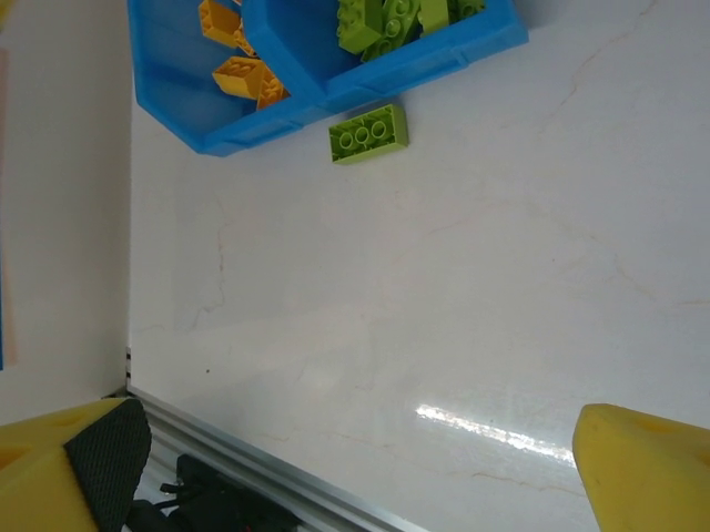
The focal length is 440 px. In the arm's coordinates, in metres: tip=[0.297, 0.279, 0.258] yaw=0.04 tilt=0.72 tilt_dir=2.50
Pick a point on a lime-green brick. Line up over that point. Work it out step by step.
Lime-green brick: at (407, 27)
Spot straight below the gripper: (561, 305)
Offset right in the picture ≈ -0.110 m
Offset up in the picture ≈ 0.211 m
Picture right, in the arm's axes = (cos(yaw), sin(yaw)) = (cos(0.04), sin(0.04)) = (0.999, 0.040)
Picture up, in the arm's axes = (-sin(yaw), cos(yaw)) = (-0.040, 0.999)
Move = offset right × picture right + offset up × picture up = -0.110 × (0.999, 0.040) + 0.211 × (-0.040, 0.999) = (-0.118, 0.206) m
Goal = tip + move = (0.297, 0.279) + (-0.118, 0.206) = (0.179, 0.485) m
Distance to move = √((-0.118)² + 0.206²) = 0.237 m
Lined up before the move (within 0.02 m)? 0.237 ≥ 0.02, so no
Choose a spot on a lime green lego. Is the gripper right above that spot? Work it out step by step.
Lime green lego: at (373, 133)
Spot straight below the gripper: (561, 305)
Offset right in the picture ≈ -0.137 m
Offset up in the picture ≈ 0.131 m
Picture right, in the arm's axes = (cos(yaw), sin(yaw)) = (cos(0.04), sin(0.04)) = (0.999, 0.040)
Picture up, in the arm's axes = (-sin(yaw), cos(yaw)) = (-0.040, 0.999)
Move = offset right × picture right + offset up × picture up = -0.137 × (0.999, 0.040) + 0.131 × (-0.040, 0.999) = (-0.142, 0.125) m
Goal = tip + move = (0.297, 0.279) + (-0.142, 0.125) = (0.155, 0.404) m
Distance to move = √((-0.142)² + 0.125²) = 0.189 m
Lined up (within 0.02 m)? 0.189 ≥ 0.02, so no
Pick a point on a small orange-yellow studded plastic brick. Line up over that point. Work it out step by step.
Small orange-yellow studded plastic brick: at (240, 77)
Spot straight below the gripper: (561, 305)
Offset right in the picture ≈ -0.275 m
Offset up in the picture ≈ 0.201 m
Picture right, in the arm's axes = (cos(yaw), sin(yaw)) = (cos(0.04), sin(0.04)) = (0.999, 0.040)
Picture up, in the arm's axes = (-sin(yaw), cos(yaw)) = (-0.040, 0.999)
Move = offset right × picture right + offset up × picture up = -0.275 × (0.999, 0.040) + 0.201 × (-0.040, 0.999) = (-0.283, 0.190) m
Goal = tip + move = (0.297, 0.279) + (-0.283, 0.190) = (0.014, 0.469) m
Distance to move = √((-0.283)² + 0.190²) = 0.341 m
Lined up before the move (within 0.02 m)? 0.341 ≥ 0.02, so no
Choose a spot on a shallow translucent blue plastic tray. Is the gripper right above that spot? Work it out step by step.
Shallow translucent blue plastic tray: at (326, 80)
Spot straight below the gripper: (561, 305)
Offset right in the picture ≈ -0.158 m
Offset up in the picture ≈ 0.167 m
Picture right, in the arm's axes = (cos(yaw), sin(yaw)) = (cos(0.04), sin(0.04)) = (0.999, 0.040)
Picture up, in the arm's axes = (-sin(yaw), cos(yaw)) = (-0.040, 0.999)
Move = offset right × picture right + offset up × picture up = -0.158 × (0.999, 0.040) + 0.167 × (-0.040, 0.999) = (-0.165, 0.161) m
Goal = tip + move = (0.297, 0.279) + (-0.165, 0.161) = (0.132, 0.440) m
Distance to move = √((-0.165)² + 0.161²) = 0.231 m
Lined up (within 0.02 m)? 0.231 ≥ 0.02, so no
